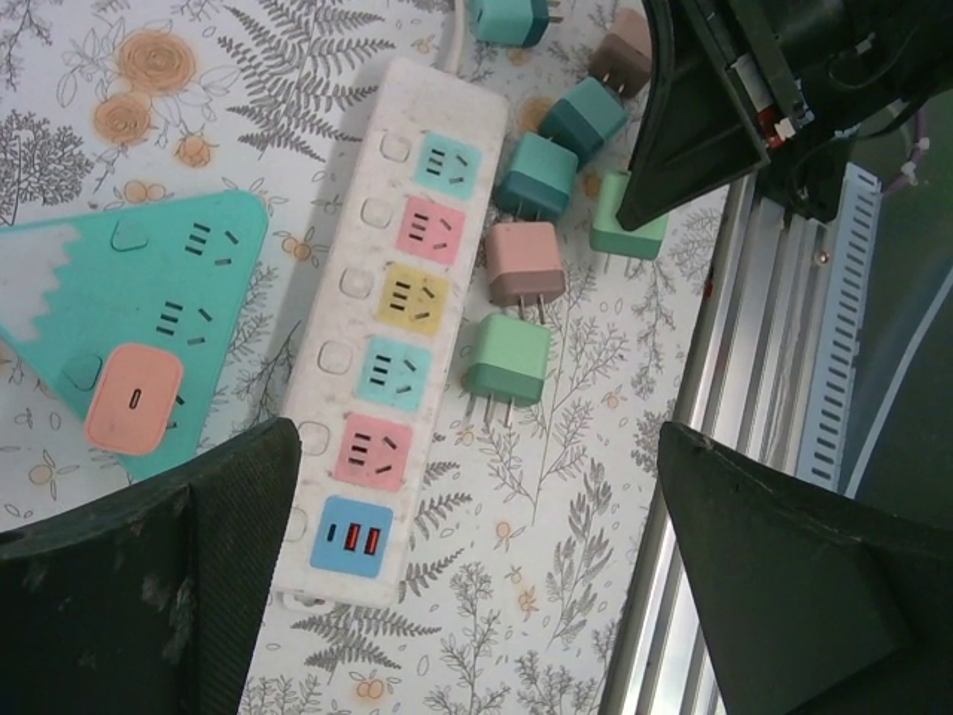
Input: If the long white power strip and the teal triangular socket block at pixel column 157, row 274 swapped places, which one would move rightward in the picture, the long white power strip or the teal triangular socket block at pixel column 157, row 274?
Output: the teal triangular socket block
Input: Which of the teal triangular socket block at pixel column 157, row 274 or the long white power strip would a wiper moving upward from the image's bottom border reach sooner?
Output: the long white power strip
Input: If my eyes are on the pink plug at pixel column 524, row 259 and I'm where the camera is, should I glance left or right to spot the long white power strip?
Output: left
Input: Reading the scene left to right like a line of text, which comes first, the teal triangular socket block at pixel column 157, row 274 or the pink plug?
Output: the teal triangular socket block
